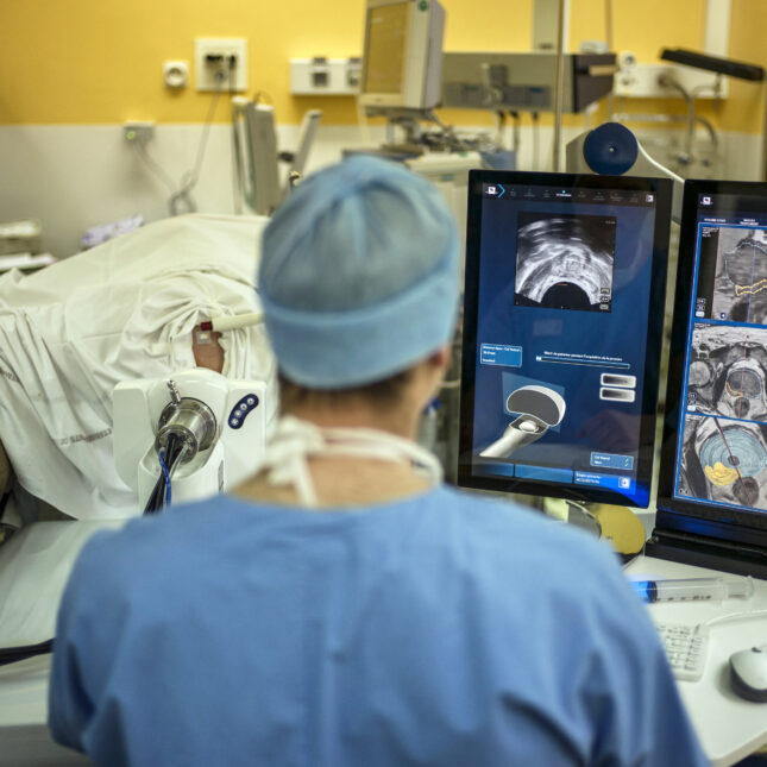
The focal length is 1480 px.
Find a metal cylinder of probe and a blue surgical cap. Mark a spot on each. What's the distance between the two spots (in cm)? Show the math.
Metal cylinder of probe: pixel (187, 427), depth ≈ 210.1 cm
Blue surgical cap: pixel (358, 275), depth ≈ 149.6 cm
Gap across the image ≈ 30.6 cm
Depth gap = 210.1 - 149.6 = 60.5 cm
Total distance = √(gap across the image² + depth gap²) = √(30.6² + 60.5²) = 67.8 cm
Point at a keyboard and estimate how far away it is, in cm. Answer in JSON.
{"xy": [685, 648], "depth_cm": 201.0}
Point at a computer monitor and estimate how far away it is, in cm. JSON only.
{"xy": [563, 334], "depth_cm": 217.4}
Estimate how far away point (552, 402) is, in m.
2.21
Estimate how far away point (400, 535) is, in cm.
151.5
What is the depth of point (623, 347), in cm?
215.5
